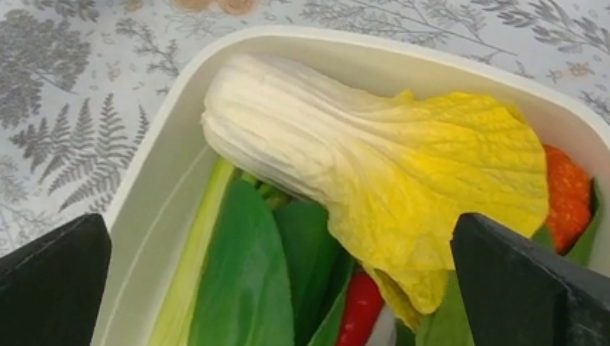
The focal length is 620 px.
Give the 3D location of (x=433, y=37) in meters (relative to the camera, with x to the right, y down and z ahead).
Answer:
(0.096, -0.102, 0.464)

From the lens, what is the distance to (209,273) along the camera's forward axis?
34.5 centimetres

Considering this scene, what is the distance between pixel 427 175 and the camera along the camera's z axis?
1.085 feet

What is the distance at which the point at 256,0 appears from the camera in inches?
19.59

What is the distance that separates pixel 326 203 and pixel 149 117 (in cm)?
18.4

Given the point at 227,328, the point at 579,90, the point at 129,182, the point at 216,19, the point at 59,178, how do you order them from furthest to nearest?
the point at 216,19
the point at 59,178
the point at 579,90
the point at 129,182
the point at 227,328

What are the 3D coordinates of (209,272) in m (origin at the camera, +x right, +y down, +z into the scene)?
(-0.054, 0.055, 0.346)

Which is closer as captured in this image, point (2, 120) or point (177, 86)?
point (177, 86)

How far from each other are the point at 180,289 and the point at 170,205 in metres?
0.055

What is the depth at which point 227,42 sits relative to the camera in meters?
0.391

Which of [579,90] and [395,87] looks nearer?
[395,87]

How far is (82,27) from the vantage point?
1.681ft

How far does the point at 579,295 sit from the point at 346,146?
254 millimetres

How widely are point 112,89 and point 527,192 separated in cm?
32.6

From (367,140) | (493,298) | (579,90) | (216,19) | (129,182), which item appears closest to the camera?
(493,298)

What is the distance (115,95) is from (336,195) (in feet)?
0.747

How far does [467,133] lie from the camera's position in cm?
33.6

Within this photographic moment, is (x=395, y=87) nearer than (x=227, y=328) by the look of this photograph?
No

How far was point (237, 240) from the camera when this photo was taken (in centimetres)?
33.2

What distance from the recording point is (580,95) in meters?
0.433

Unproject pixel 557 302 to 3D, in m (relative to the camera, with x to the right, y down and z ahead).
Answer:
(0.038, 0.020, 0.096)

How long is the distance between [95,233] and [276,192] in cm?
27.0

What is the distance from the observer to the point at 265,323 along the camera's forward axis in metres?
0.314
